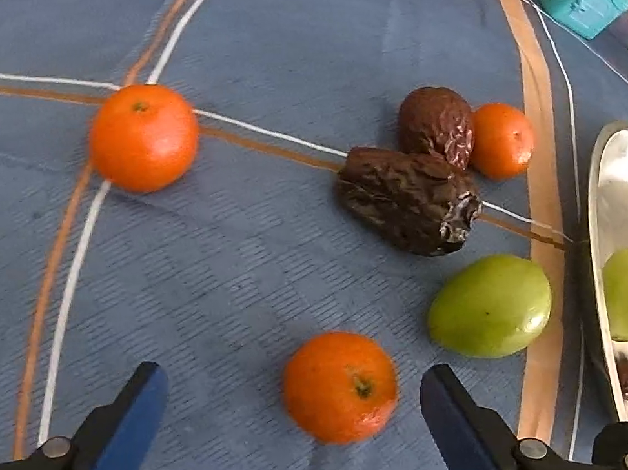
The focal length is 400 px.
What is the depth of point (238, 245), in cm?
14.0
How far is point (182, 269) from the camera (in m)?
0.134
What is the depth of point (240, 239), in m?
0.141
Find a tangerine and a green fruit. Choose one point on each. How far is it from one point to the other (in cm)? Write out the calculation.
Tangerine: pixel (341, 386), depth ≈ 10.9 cm
Green fruit: pixel (490, 305), depth ≈ 12.4 cm
Offset in the image plane ≈ 5.8 cm
Depth offset = 12.4 − 10.9 = 1.5 cm
Straight-line distance = √(offset in the image plane² + depth offset²) = √(5.8² + 1.5²) = 6.0 cm
